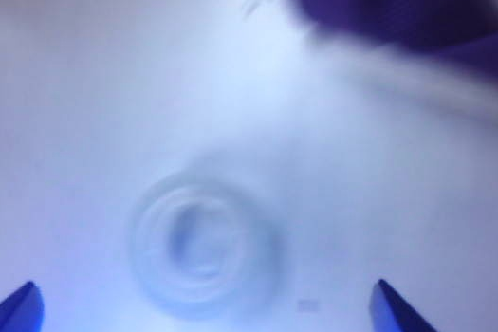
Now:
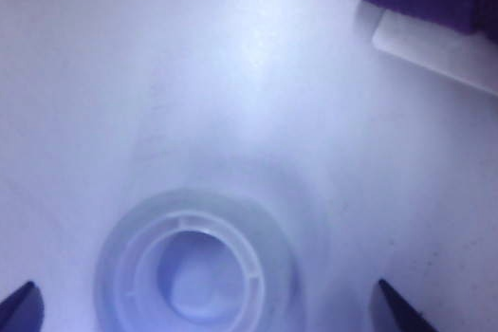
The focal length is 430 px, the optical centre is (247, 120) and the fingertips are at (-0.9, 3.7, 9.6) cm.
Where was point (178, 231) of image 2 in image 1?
[185, 203]
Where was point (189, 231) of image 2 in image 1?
[193, 203]
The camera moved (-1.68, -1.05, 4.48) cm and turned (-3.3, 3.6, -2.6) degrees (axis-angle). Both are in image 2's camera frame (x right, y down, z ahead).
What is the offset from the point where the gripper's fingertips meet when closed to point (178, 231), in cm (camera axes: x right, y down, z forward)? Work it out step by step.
Match in image 1: (185, 203)
Lens distortion: small
With the camera's turn undone = (185, 203) rotated by (3.3, -3.6, 2.6) degrees = (155, 175)
Parallax in y = 175 - 231 = -56 px
Pixels from centre = 175 - 120 = 55 px
Depth = (focal length * move down - pixels from centre * move ahead) / parallax = (430 * (-1.05) - 55 * 4.48) / (-56) = (-451.5 - 246.4) / (-56) = -697.9 / (-56) = 12.5 cm
Right of the camera = (x - centre x) * depth / focal length = (178 - 247) * 12.5 / 430 = -2.0 cm
Down from the camera = (y - centre y) * depth / focal length = (231 - 120) * 12.5 / 430 = 3.2 cm
Offset = (right, down, depth) - fingertips = (-2.0, 3.2, 12.5) - (-0.9, 3.7, 9.6) = (-1.1, -0.5, 2.9) cm
Is that point where the fingertips would close? no
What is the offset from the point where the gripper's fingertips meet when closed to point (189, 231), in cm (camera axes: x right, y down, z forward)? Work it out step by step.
Match in image 1: (193, 203)
Lens distortion: small
With the camera's turn undone = (193, 203) rotated by (3.3, -3.6, 2.6) degrees = (163, 175)
Parallax in y = 175 - 231 = -56 px
Pixels from centre = 175 - 120 = 55 px
Depth = (focal length * move down - pixels from centre * move ahead) / parallax = (430 * (-1.05) - 55 * 4.48) / (-56) = (-451.5 - 246.4) / (-56) = -697.9 / (-56) = 12.5 cm
Right of the camera = (x - centre x) * depth / focal length = (189 - 247) * 12.5 / 430 = -1.7 cm
Down from the camera = (y - centre y) * depth / focal length = (231 - 120) * 12.5 / 430 = 3.2 cm
Offset = (right, down, depth) - fingertips = (-1.7, 3.2, 12.5) - (-0.9, 3.7, 9.6) = (-0.8, -0.5, 2.9) cm
Is that point where the fingertips would close? no
